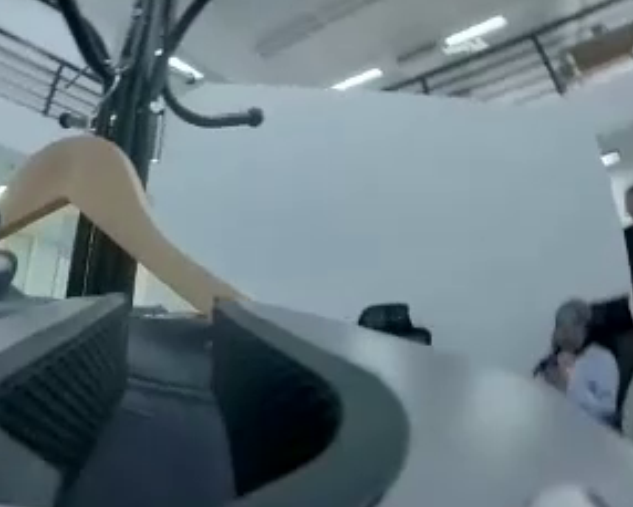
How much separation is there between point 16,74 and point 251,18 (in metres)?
4.00

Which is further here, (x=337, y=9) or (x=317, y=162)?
(x=337, y=9)

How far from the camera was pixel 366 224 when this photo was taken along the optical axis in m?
2.44

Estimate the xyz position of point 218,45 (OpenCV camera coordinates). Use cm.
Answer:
(-149.0, -348.6, 477.6)

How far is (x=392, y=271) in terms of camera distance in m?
2.36

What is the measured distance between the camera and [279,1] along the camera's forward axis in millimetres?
4410

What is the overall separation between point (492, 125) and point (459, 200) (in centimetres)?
55.0

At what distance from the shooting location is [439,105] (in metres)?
2.31

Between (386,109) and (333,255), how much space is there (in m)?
1.13

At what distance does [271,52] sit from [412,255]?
505.1cm

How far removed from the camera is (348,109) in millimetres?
2540

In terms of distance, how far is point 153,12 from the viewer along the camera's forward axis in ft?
0.80

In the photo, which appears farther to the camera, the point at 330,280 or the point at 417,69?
the point at 417,69

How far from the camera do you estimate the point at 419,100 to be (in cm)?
235.5

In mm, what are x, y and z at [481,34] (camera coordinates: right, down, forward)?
(3168, -3439, 5196)

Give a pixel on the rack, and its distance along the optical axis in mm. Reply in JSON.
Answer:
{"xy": [140, 52], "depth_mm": 240}

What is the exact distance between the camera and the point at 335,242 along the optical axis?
98.18 inches

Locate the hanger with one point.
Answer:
(74,187)
